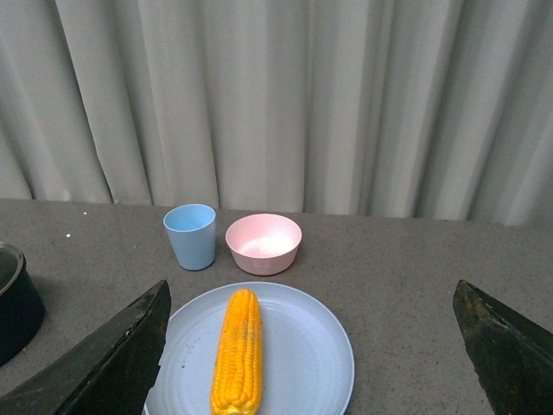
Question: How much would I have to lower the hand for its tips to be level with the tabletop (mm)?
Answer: 283 millimetres.

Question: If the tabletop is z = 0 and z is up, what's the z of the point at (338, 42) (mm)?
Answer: 306 millimetres.

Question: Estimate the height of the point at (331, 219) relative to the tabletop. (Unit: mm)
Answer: 0 millimetres.

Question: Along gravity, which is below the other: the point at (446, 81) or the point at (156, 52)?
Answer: The point at (446, 81).

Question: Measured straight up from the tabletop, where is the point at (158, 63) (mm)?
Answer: 278 millimetres.

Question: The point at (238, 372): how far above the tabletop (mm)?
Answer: 55 millimetres.

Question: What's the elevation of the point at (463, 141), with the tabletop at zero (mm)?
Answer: 150 millimetres.

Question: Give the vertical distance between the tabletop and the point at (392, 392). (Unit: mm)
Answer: 0 millimetres.

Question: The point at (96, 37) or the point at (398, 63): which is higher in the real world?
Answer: The point at (96, 37).

